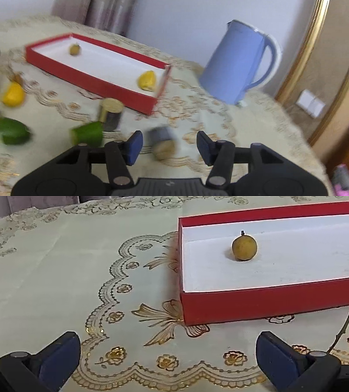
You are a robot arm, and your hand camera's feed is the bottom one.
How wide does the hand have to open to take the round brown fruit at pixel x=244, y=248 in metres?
The round brown fruit at pixel x=244, y=248: about 0.030m.
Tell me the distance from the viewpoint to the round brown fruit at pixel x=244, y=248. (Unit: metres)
0.352m.
